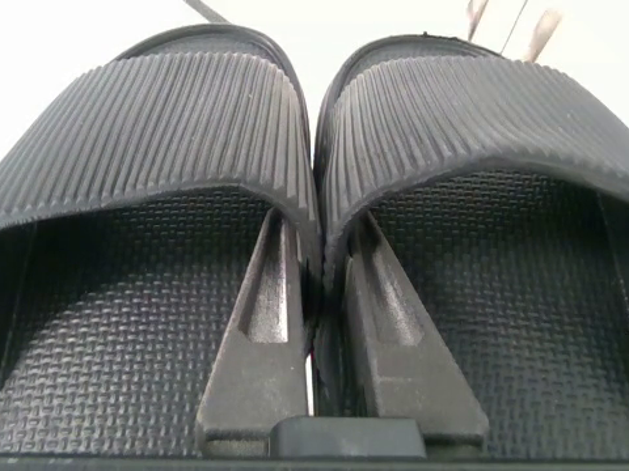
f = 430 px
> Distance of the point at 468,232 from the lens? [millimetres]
111 mm from the camera.
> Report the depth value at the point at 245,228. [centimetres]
Roughly 11.0 cm from the viewpoint.
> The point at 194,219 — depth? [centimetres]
About 11.0 cm.
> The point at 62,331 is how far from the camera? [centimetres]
That's 9.4 cm.
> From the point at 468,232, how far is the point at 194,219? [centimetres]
Roughly 7.1 cm in a straight line.
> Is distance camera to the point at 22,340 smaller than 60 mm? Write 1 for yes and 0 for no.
0
